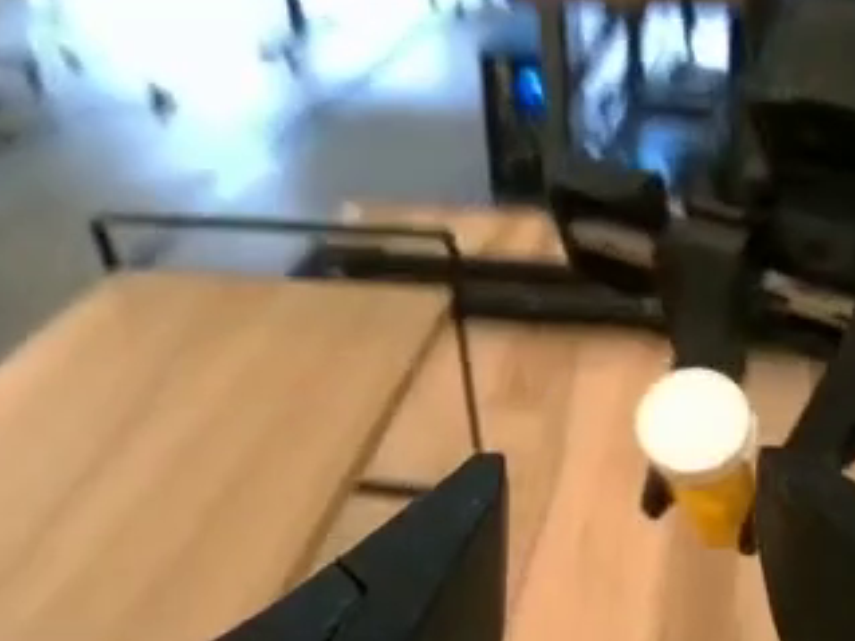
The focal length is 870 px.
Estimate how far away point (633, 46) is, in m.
2.908
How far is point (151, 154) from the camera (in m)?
3.216
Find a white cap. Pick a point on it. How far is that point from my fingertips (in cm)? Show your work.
Where the fingertips would meet: at (631, 489), depth ≈ 11.0 cm
White cap: at (692, 409), depth ≈ 19.6 cm
Forward = object depth - fingertip depth = 19.6 - 11.0 = 8.6 cm
Right of the fingertips ≈ 2.2 cm
Down from the fingertips ≈ -0.3 cm
Total distance = √(forward² + right² + down²) = √(8.6² + 2.2² + (-0.3)²) = 8.9 cm
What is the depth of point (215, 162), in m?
3.098
